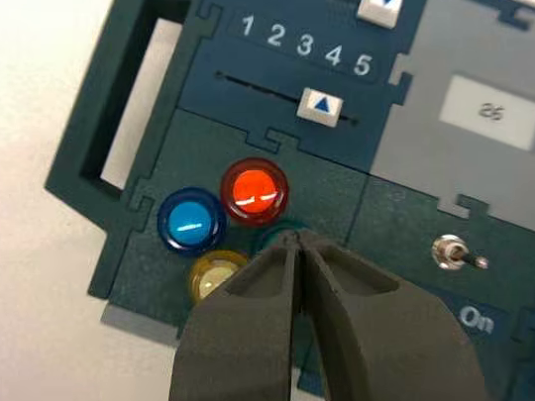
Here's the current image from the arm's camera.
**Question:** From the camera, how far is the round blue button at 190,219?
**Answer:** About 7.8 in.

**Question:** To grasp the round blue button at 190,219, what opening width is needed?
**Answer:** About 0.8 in.

